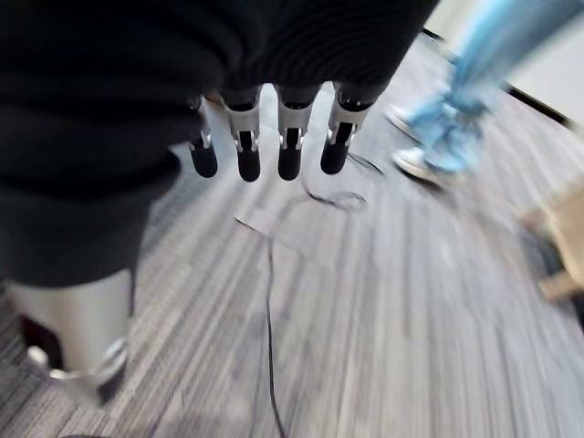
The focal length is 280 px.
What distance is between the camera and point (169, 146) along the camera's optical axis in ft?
0.213

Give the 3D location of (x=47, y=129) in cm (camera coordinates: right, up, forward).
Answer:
(-4.0, 1.8, 4.8)

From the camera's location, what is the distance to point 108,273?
0.069 metres

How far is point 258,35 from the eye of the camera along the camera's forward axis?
0.061 meters

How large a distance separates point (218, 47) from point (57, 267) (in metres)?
0.057

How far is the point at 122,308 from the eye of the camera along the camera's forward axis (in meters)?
0.081

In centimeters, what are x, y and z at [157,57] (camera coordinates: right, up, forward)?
(-2.3, 3.1, 5.1)

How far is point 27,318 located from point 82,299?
1.5 cm

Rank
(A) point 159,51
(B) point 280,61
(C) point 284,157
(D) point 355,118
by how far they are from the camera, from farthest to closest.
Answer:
(C) point 284,157
(D) point 355,118
(B) point 280,61
(A) point 159,51

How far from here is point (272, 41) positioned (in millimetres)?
67

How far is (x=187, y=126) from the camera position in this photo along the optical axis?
0.216ft

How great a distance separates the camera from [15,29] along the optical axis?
0.042m

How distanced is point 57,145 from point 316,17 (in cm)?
5.8

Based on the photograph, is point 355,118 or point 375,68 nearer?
point 375,68

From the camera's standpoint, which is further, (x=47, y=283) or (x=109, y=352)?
(x=109, y=352)

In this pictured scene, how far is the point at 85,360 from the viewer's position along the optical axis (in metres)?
0.079

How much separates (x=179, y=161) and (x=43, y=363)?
2.64 inches

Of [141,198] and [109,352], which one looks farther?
[109,352]

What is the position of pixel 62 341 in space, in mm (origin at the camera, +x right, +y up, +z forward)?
(-57, -27, 73)

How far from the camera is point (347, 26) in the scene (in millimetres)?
66

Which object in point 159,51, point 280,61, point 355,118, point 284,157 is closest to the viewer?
point 159,51

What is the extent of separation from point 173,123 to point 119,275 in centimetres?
4.1
